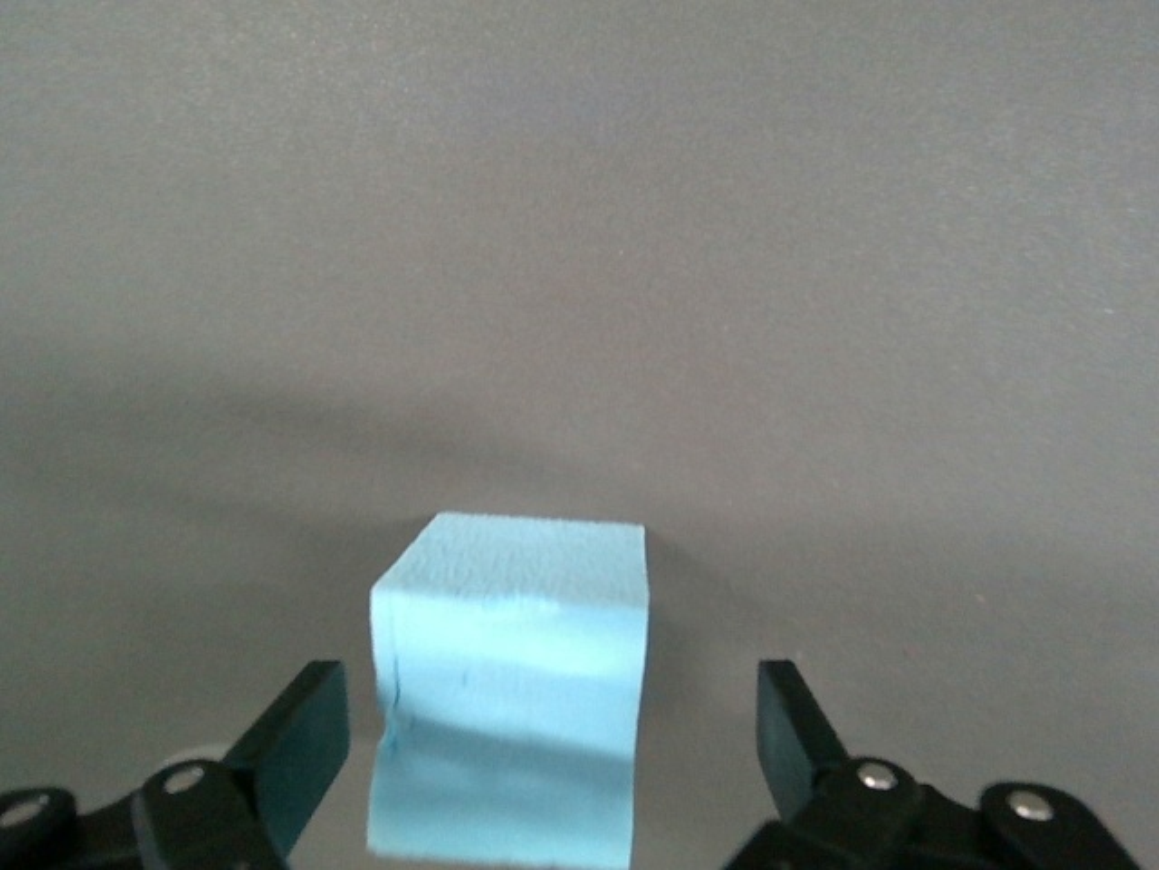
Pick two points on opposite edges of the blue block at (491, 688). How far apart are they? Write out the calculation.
Actual span ≈ 5.4 cm
Edge pixels: (378, 683), (640, 696)
Span in the image = √((640 - 378)² + (696 - 683)²) = 262 px
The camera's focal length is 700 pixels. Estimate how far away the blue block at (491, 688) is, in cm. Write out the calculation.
Distance from the camera = focal length × actual span / span in the image = 700 × 5.4 / 262 = 14.4 cm
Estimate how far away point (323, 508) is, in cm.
19.6
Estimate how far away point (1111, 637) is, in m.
0.198
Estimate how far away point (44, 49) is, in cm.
17.7
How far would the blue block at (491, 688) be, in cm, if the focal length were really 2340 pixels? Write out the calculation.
Distance from the camera = focal length × actual span / span in the image = 2340 × 5.4 / 262 = 48.2 cm
